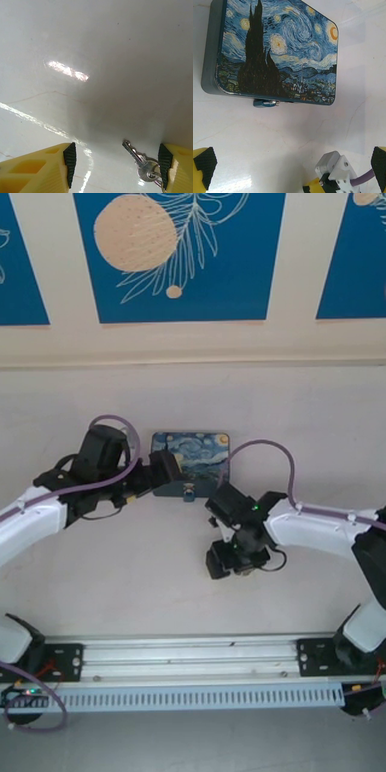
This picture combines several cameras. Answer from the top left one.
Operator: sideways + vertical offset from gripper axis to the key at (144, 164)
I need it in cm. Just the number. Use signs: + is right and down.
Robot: (1.6, 1.2)
